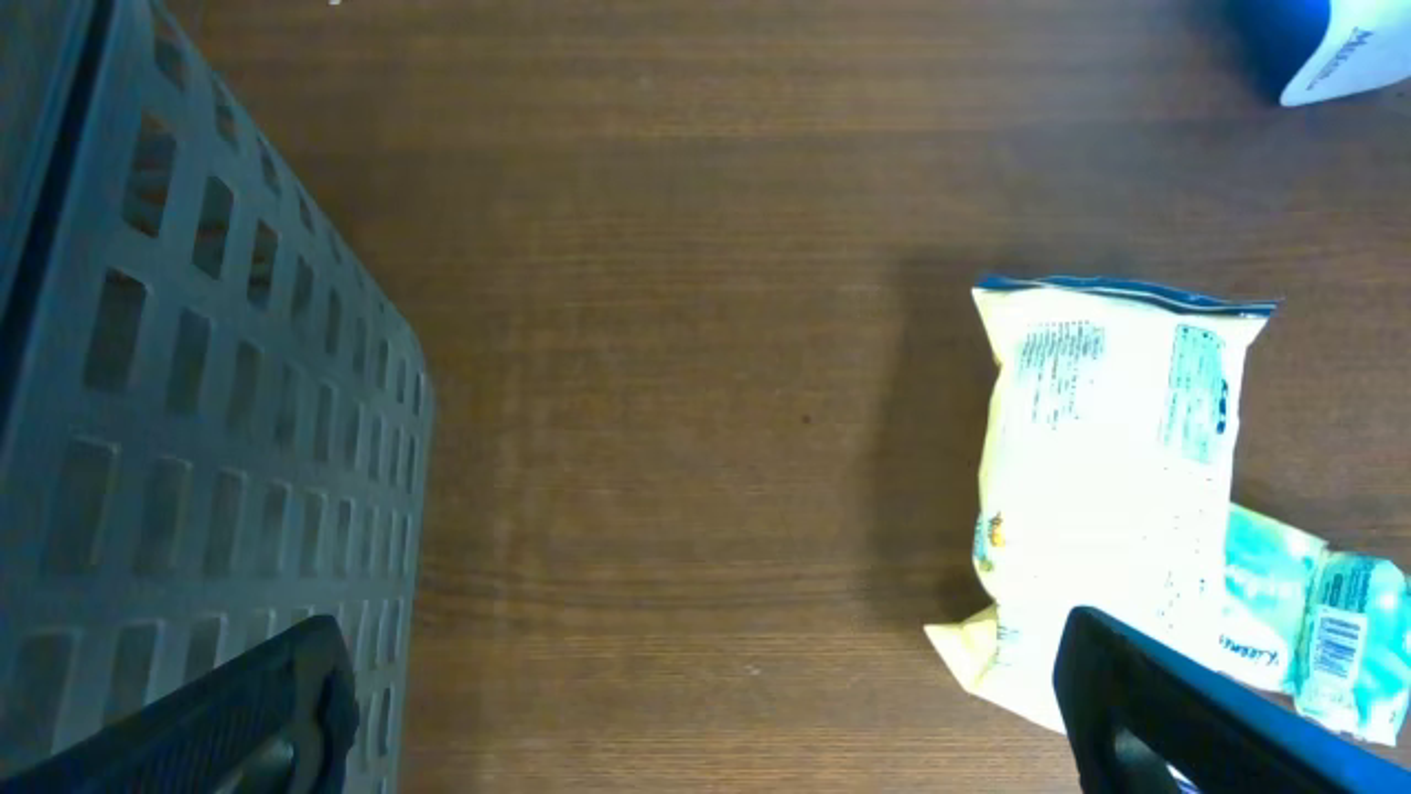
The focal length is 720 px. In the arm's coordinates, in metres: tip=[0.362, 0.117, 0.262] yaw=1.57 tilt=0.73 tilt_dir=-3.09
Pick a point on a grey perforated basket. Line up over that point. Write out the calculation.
Grey perforated basket: pixel (217, 387)
Where the gripper would land: (732, 612)
Error right in the picture ≈ -0.129 m
Error up in the picture ≈ 0.058 m
Picture right, in the arm's axes = (cos(yaw), sin(yaw)) = (cos(1.57), sin(1.57)) = (0.001, 1.000)
Picture up, in the arm's axes = (-sin(yaw), cos(yaw)) = (-1.000, 0.001)
Move = error right * picture right + error up * picture up = -0.129 * (0.001, 1.000) + 0.058 * (-1.000, 0.001) = (-0.058, -0.129) m
New position = tip + move = (0.362, 0.117) + (-0.058, -0.129) = (0.304, -0.012) m
Length of the move = sqrt((-0.058)^2 + (-0.129)^2) = 0.141 m
Lined up before the move (within 0.02 m)? 0.141 >= 0.02, so no
